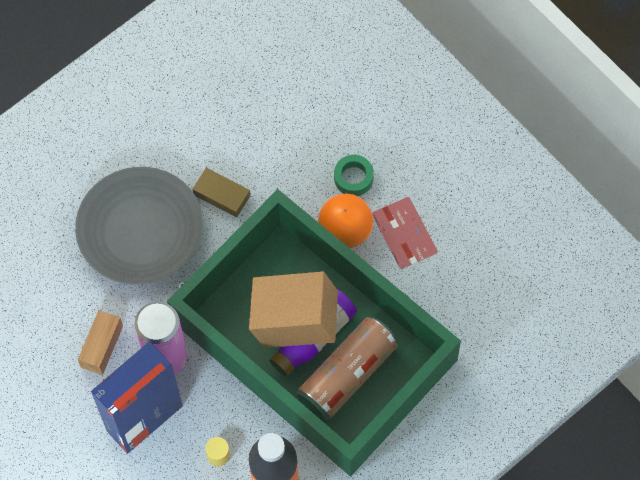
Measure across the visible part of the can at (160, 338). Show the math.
Physical span ≈ 5.2 cm
Opposite edges: (140, 344), (182, 333)
Apparent span = sqrt((182 - 140)^2 + (344 - 333)^2) = 43 px
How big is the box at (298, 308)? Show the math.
Physical span ≈ 10.5 cm
Opposite edges: (250, 312), (336, 306)
Apparent span = sqrt((336 - 250)^2 + (312 - 306)^2) = 86 px
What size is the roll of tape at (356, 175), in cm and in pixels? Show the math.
Physical span ≈ 5.0 cm
Opposite edges: (334, 175), (373, 175)
Apparent span = 373 - 334 = 39 px
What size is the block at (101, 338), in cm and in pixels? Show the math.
Physical span ≈ 7.3 cm
Opposite edges: (89, 370), (111, 315)
Apparent span = sqrt((111 - 89)^2 + (370 - 315)^2) = 59 px
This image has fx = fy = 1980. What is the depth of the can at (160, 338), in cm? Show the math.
Distance = focal length * physical span / apparent span = 1980 * 5.2 / 43 = 239.4 cm
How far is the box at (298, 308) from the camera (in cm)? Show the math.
Distance = focal length * physical span / apparent span = 1980 * 10.5 / 86 = 241.7 cm
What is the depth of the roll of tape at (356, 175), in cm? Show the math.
Distance = focal length * physical span / apparent span = 1980 * 5.0 / 39 = 253.8 cm
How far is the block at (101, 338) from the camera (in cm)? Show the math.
Distance = focal length * physical span / apparent span = 1980 * 7.3 / 59 = 245.0 cm
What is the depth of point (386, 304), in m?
2.445
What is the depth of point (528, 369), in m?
2.446
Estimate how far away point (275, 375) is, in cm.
244.5
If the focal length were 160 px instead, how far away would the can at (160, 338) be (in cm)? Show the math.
Distance = focal length * physical span / apparent span = 160 * 5.2 / 43 = 19.3 cm
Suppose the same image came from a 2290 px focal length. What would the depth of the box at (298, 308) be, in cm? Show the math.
Distance = focal length * physical span / apparent span = 2290 * 10.5 / 86 = 279.6 cm
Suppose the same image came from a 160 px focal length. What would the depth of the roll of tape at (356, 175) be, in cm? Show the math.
Distance = focal length * physical span / apparent span = 160 * 5.0 / 39 = 20.5 cm
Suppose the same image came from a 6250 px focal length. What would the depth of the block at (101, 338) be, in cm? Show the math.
Distance = focal length * physical span / apparent span = 6250 * 7.3 / 59 = 773.3 cm
